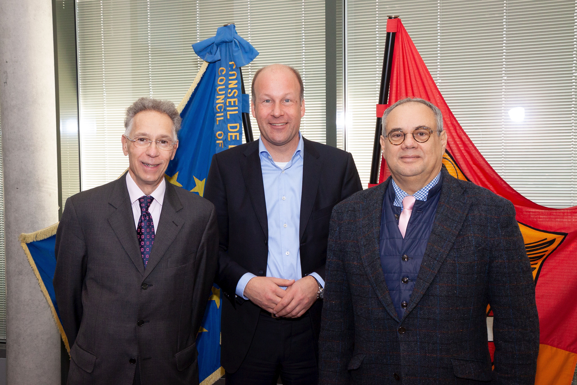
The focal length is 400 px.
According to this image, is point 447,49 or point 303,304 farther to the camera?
point 447,49

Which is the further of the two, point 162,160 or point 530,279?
point 162,160

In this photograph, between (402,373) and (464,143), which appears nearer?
(402,373)

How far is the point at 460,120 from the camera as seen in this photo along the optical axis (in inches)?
116

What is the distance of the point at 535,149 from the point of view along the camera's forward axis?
2.84 metres

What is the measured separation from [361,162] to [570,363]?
176 centimetres

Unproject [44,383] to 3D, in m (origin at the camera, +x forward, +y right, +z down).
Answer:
(2.82, -1.72, 1.35)

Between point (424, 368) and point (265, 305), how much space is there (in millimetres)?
635

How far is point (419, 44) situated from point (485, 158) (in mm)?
978

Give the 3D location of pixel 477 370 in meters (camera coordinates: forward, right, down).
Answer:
(1.29, 0.61, 0.57)

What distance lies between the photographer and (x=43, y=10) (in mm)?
2750

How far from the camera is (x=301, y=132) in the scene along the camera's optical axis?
2953 millimetres

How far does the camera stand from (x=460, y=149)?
2420mm

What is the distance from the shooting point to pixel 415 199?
1445 millimetres

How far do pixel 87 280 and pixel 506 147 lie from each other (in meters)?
2.77

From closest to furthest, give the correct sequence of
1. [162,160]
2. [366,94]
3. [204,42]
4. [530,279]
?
[530,279] < [162,160] < [204,42] < [366,94]

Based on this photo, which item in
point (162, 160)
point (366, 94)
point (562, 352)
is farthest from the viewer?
point (366, 94)

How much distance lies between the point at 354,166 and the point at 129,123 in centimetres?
102

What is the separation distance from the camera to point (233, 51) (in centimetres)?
255

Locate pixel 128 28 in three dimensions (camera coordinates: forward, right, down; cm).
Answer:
(337, -135, -137)

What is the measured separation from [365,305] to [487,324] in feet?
4.85

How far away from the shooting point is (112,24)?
3.39 metres

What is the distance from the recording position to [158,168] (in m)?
1.60
